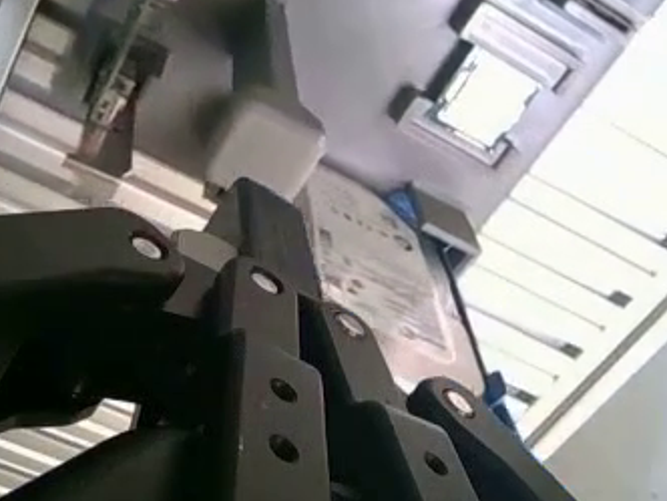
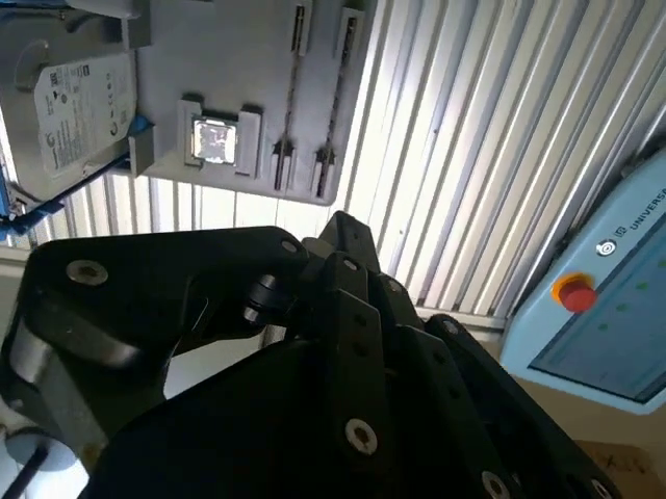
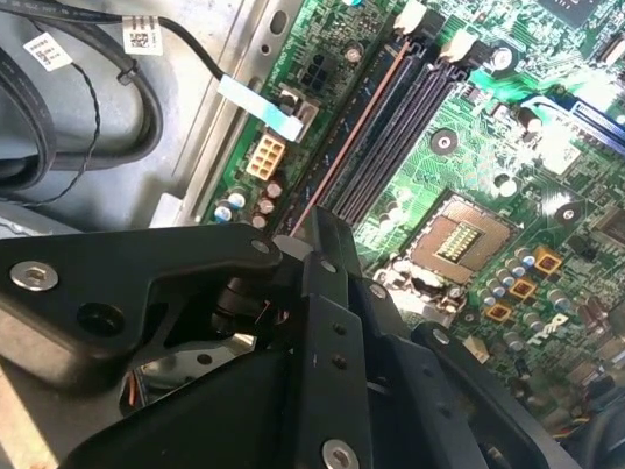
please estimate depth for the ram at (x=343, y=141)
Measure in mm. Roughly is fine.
170
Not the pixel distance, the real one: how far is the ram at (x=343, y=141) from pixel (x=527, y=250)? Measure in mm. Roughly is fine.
120
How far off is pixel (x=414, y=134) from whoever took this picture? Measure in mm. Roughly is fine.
195
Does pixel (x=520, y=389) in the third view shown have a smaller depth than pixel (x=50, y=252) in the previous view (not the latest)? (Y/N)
N.
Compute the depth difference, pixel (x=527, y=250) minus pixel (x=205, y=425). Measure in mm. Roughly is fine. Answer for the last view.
163
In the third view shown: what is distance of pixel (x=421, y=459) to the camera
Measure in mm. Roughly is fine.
71
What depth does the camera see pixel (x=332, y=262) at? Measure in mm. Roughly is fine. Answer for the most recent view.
125
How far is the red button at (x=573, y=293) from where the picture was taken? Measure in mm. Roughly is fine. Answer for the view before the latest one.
370
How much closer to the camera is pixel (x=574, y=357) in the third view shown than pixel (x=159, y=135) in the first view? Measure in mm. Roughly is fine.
93
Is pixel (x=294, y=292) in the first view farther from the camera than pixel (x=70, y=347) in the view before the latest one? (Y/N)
Y.
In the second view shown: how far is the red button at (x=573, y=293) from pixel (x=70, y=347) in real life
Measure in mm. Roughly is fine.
401
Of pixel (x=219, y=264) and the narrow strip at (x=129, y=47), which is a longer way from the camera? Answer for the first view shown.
narrow strip at (x=129, y=47)
